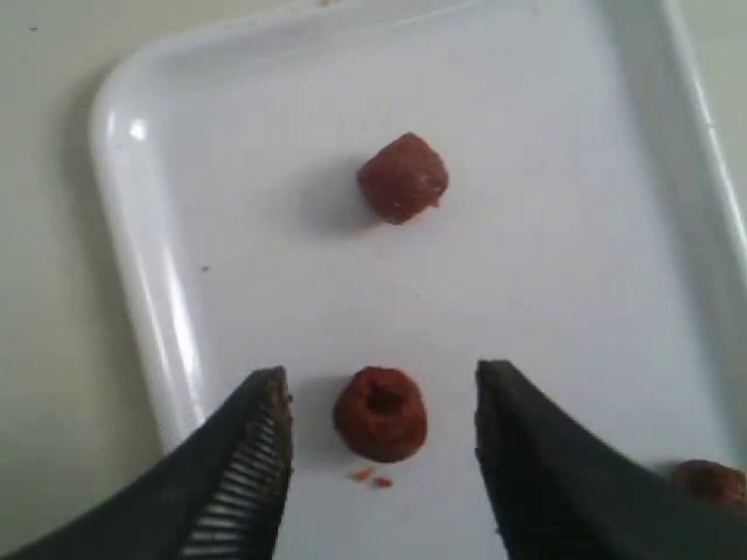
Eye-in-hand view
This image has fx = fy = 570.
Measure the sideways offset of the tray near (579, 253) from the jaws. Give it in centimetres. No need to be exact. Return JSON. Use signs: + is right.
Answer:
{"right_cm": 7}
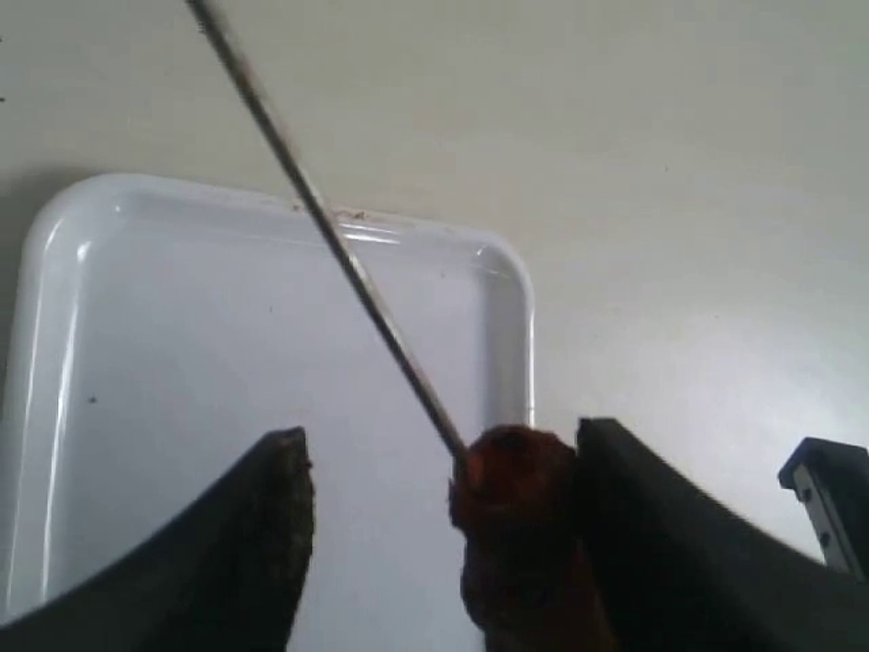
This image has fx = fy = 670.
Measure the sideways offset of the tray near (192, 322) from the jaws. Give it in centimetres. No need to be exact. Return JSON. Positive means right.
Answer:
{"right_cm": -9}
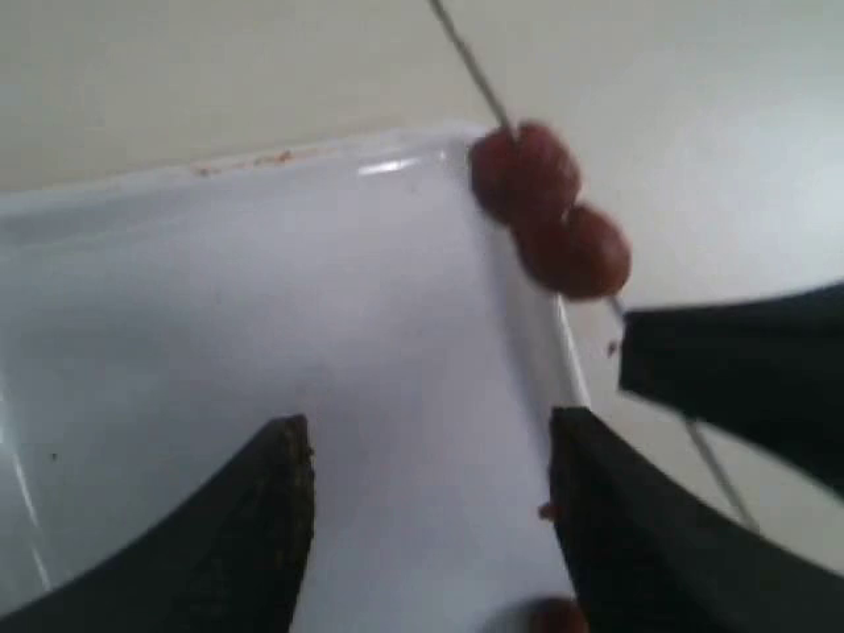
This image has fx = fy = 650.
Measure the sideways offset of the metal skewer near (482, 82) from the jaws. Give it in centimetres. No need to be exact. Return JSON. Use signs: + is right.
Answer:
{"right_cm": 2}
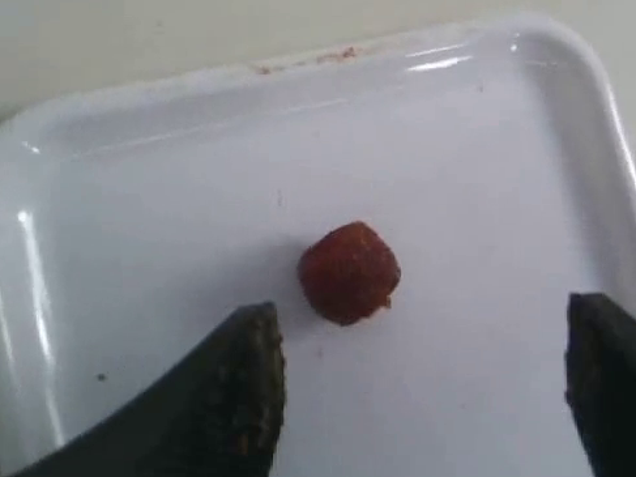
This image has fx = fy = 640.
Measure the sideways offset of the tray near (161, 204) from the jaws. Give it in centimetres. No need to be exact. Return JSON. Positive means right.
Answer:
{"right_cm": -7}
